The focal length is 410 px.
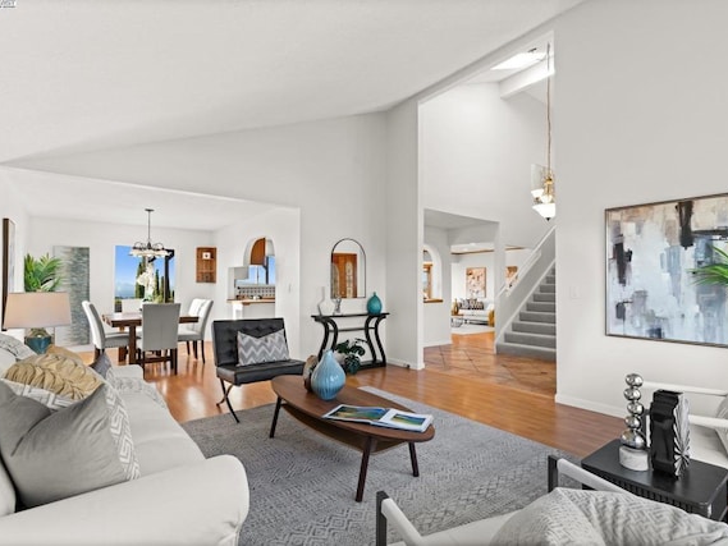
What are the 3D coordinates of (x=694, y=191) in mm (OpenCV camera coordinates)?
(2574, -638, 3122)

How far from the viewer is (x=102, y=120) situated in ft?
9.87

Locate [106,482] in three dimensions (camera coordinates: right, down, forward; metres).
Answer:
(-0.78, 0.64, 1.28)

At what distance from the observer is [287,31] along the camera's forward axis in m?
2.57

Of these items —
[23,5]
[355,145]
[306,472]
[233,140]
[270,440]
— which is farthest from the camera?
[355,145]

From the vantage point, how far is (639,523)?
0.80m

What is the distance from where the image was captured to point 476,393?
4329 mm

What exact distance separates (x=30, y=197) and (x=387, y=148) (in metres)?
4.69

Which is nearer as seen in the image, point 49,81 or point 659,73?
point 49,81

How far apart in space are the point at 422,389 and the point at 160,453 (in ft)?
10.7

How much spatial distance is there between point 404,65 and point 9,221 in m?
4.15

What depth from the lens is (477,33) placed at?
3.96 meters

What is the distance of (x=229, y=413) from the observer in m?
3.74

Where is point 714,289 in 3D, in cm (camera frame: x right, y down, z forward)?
(261, 12, 297)

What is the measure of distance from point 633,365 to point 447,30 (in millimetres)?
3360

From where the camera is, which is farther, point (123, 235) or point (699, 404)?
point (123, 235)

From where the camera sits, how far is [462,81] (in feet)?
16.8

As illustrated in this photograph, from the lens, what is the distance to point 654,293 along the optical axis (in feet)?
10.9

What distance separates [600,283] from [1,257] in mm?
5348

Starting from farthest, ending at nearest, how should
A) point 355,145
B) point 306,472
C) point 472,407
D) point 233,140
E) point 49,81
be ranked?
1. point 355,145
2. point 233,140
3. point 472,407
4. point 306,472
5. point 49,81

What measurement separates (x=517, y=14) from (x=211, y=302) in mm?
5433

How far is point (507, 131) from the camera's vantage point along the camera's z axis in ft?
26.2

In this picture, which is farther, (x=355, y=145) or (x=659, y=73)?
(x=355, y=145)
